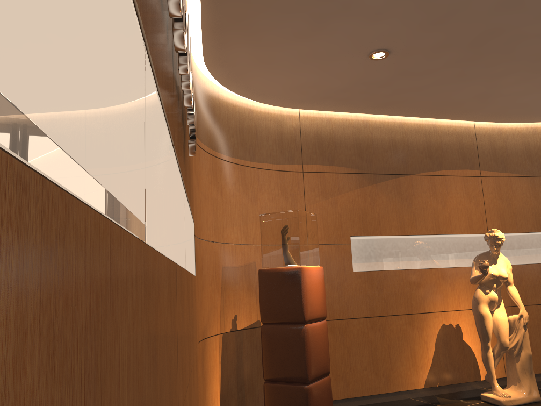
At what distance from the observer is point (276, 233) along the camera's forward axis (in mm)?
4307

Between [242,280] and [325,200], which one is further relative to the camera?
[325,200]

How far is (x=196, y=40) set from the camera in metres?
3.91

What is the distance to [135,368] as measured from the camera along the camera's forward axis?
71cm

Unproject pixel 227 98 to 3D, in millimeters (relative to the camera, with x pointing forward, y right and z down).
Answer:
(4952, -447, -1089)

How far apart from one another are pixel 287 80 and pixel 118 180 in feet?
13.8

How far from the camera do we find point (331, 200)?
5.49m

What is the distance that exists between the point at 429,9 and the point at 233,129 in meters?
2.22

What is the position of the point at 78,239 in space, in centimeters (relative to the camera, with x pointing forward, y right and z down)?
(42, -17, 3)

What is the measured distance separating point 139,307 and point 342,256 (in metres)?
4.77

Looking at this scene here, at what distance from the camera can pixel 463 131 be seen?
6.25m

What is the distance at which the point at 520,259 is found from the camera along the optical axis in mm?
6133

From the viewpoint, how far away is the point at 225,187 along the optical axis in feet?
15.5

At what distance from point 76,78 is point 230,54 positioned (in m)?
3.82

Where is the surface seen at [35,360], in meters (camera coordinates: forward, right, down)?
(0.31, -0.15, 0.10)

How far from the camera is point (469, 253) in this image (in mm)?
5948

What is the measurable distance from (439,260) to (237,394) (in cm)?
294

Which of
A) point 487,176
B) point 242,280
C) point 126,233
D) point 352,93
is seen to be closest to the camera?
point 126,233

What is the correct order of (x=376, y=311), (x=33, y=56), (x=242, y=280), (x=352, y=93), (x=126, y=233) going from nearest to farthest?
(x=33, y=56) → (x=126, y=233) → (x=242, y=280) → (x=352, y=93) → (x=376, y=311)

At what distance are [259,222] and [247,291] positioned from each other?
29.0 inches

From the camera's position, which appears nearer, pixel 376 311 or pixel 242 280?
pixel 242 280

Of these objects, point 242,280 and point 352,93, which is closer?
point 242,280

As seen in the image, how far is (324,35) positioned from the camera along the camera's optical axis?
3846mm
